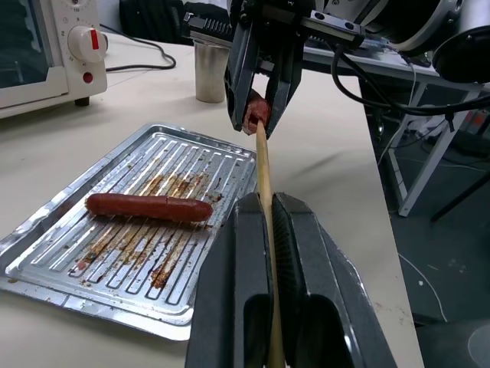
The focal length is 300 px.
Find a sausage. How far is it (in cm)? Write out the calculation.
Location: (162, 207)
Edge pixels: (86, 201), (212, 212)
Span in the image = sqrt((212 - 86)^2 + (212 - 201)^2) = 126 px
Real span: about 9.5 cm
Distance from the camera = focal length * real span / span in the image = 300 * 9.5 / 126 = 22.6 cm
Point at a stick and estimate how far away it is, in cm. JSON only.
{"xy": [276, 353], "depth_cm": 6.5}
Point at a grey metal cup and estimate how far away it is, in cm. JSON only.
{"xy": [211, 57], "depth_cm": 43.4}
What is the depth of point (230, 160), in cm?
32.1
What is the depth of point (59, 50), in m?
0.331
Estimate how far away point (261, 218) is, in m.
0.075
